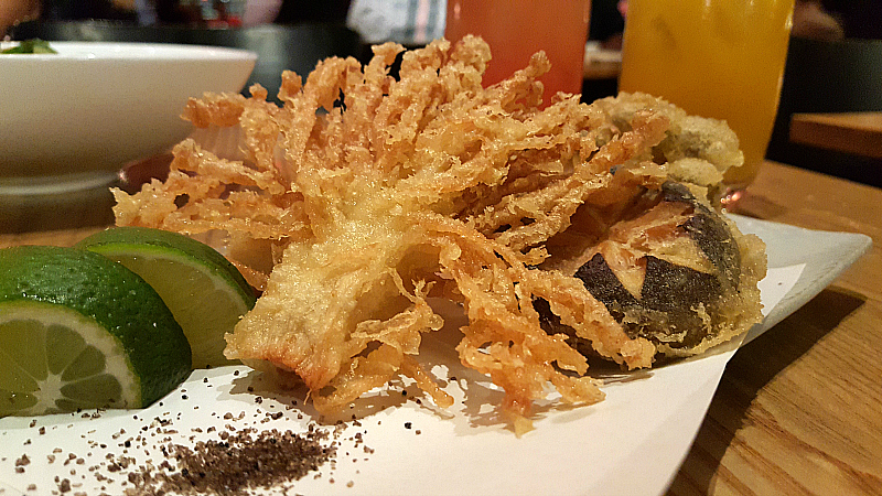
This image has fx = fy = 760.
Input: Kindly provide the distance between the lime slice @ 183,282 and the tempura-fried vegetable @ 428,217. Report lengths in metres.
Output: Best guess: 0.061 metres.
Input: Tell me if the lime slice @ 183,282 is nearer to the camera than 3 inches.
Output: No.
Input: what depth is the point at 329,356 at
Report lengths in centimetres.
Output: Around 16.6 centimetres.
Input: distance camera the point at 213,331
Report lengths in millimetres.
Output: Estimated at 184 millimetres.
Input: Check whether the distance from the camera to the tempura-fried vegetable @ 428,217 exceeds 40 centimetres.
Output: No.
